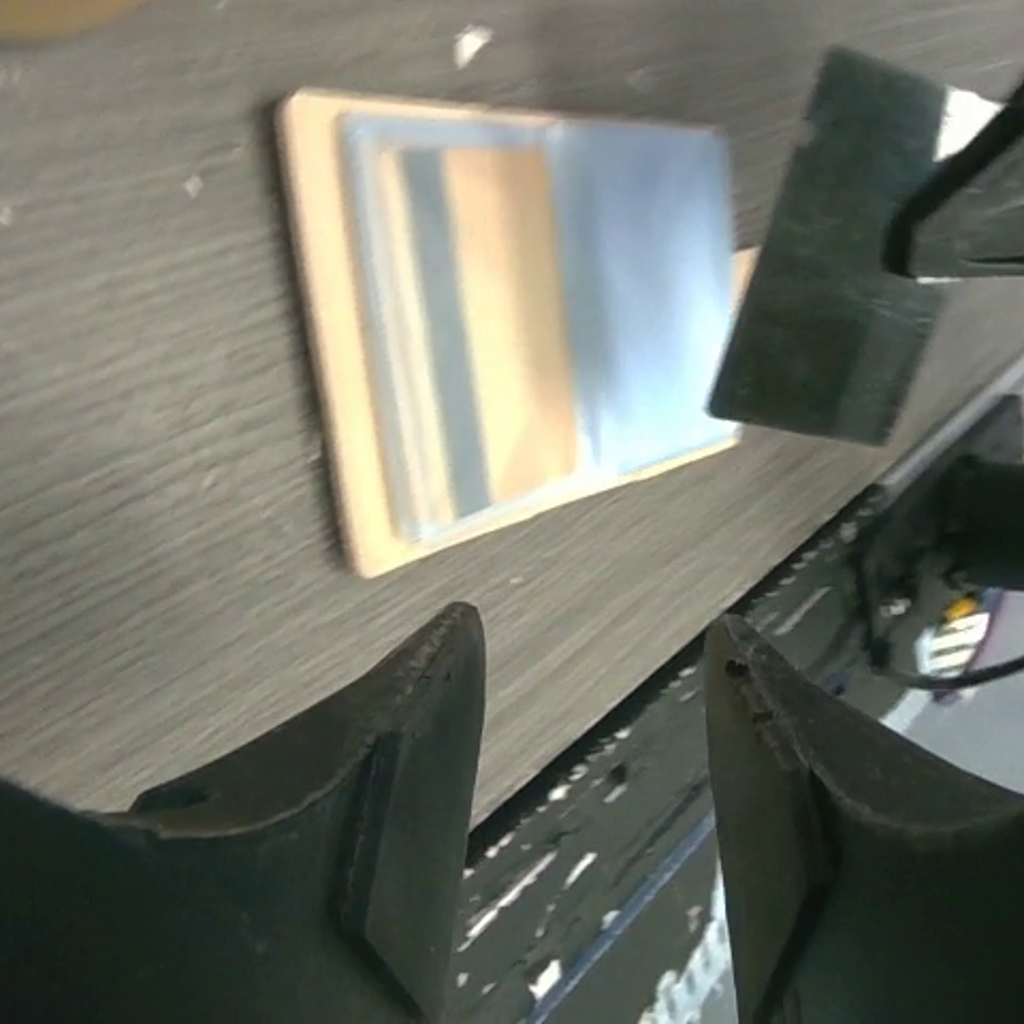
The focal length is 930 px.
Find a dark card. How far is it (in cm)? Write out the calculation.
Position in the image: (822, 278)
Endpoints: (800, 431), (919, 77)
Apparent size = sqrt((919 - 800)**2 + (431 - 77)**2) = 373 px
Physical size ~ 8.3 cm
Distance = focal length * physical size / apparent size = 930 * 8.3 / 373 = 20.7 cm
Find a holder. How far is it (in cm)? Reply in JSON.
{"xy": [513, 321], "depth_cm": 23.4}
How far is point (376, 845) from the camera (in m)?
0.078
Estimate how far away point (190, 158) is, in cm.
17.8
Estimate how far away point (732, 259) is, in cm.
31.2
